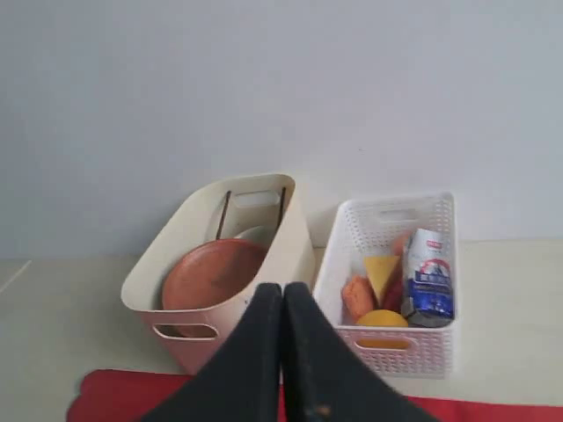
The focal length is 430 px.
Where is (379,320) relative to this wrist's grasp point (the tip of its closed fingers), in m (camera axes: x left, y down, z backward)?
(-0.105, 0.102, -0.347)

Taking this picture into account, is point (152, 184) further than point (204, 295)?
Yes

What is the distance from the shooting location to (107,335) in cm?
65.4

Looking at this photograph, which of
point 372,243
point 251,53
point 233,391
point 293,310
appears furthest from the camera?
point 372,243

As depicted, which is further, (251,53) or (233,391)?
(251,53)

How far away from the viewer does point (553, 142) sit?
1.550 ft

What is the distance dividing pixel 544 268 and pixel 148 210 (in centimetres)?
58.7

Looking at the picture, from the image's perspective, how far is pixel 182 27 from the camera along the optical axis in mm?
517

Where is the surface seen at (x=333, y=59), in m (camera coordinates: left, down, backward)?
(-0.060, -0.151, -0.485)

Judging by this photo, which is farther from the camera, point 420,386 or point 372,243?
point 372,243

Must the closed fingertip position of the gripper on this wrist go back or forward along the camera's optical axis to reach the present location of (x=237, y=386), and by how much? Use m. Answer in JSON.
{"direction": "back", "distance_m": 0.050}

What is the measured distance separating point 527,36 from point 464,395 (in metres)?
0.346

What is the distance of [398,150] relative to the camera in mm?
536

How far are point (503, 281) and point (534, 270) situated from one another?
3.8 centimetres

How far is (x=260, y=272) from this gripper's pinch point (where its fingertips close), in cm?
33.4

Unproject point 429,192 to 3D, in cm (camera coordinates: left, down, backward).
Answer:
(-19.3, -0.3, -56.0)

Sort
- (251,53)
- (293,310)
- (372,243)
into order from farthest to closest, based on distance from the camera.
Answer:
(372,243), (251,53), (293,310)

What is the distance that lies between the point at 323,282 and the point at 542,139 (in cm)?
28.4

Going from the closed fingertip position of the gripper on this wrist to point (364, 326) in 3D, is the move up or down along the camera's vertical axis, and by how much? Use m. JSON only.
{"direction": "down", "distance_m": 0.096}

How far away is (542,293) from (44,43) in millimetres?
695

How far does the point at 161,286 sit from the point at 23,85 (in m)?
0.379

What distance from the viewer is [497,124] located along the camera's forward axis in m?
0.477

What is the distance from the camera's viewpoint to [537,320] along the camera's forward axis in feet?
1.504

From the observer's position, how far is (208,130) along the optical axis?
23.82 inches

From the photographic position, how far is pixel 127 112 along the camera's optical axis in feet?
2.061

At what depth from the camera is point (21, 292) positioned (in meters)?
0.832

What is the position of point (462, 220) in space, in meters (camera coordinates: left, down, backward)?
(-0.239, 0.034, -0.572)
